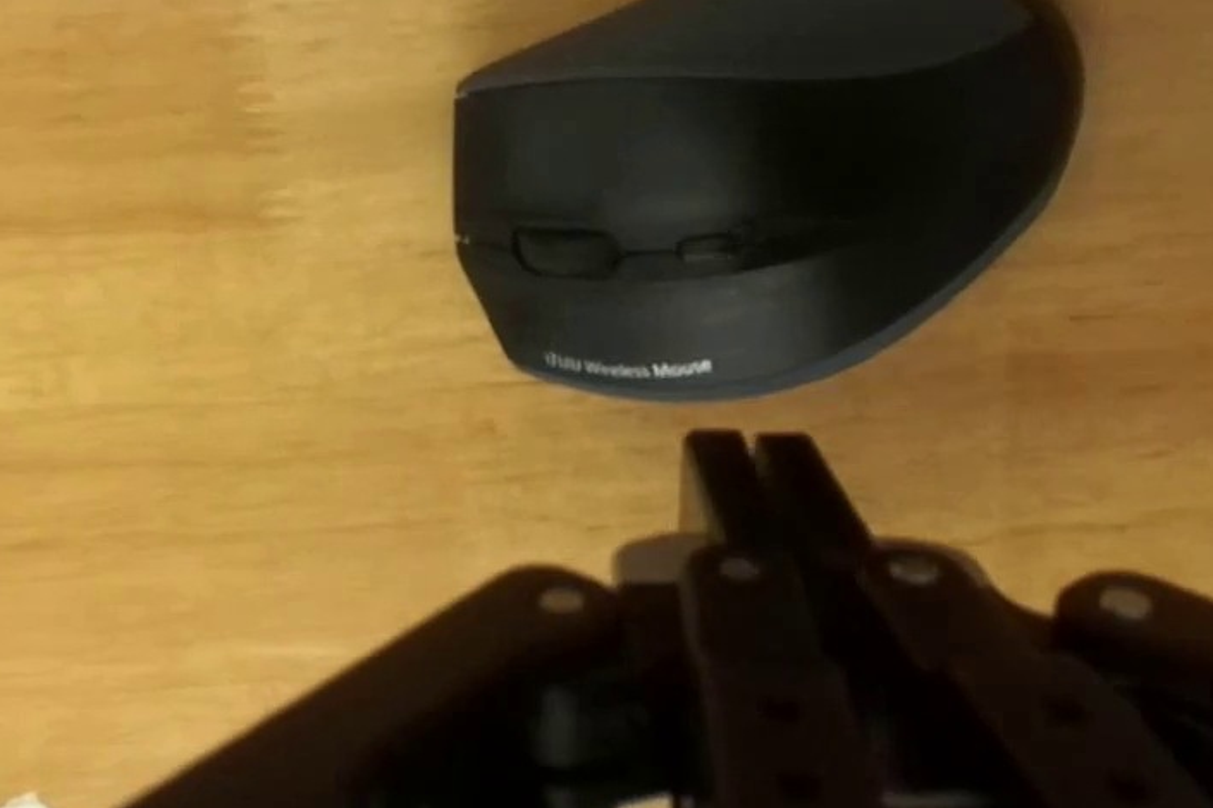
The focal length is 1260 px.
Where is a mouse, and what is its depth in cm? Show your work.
Location: (763, 159)
Edge pixels: (480, 303), (1070, 29)
Apparent span = √((1070 − 480)² + (303 − 29)²) = 651 px
Real span ≈ 10.1 cm
Distance from the camera = focal length × real span ÷ apparent span = 1260 × 10.1 ÷ 651 = 19.5 cm
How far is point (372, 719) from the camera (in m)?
0.10
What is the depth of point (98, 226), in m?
0.23
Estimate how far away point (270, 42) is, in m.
0.21
